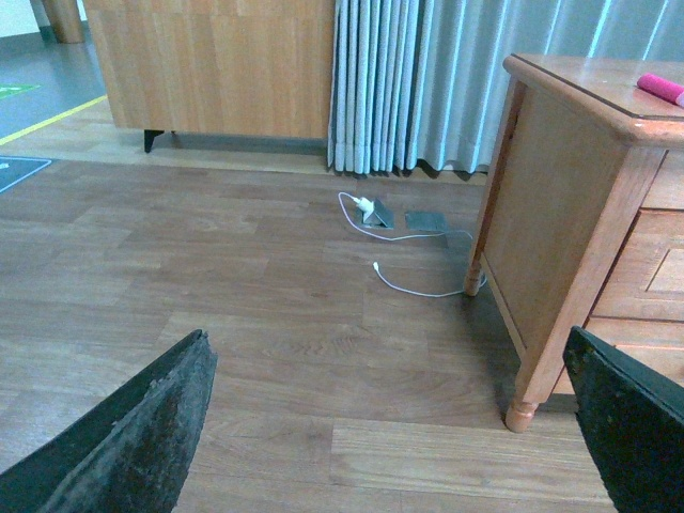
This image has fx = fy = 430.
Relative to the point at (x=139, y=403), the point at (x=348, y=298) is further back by 92.4cm.
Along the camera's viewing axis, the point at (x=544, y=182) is 61.5cm out.
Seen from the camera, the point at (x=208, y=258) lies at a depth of 111.0cm.
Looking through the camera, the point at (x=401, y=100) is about 144.0cm away.
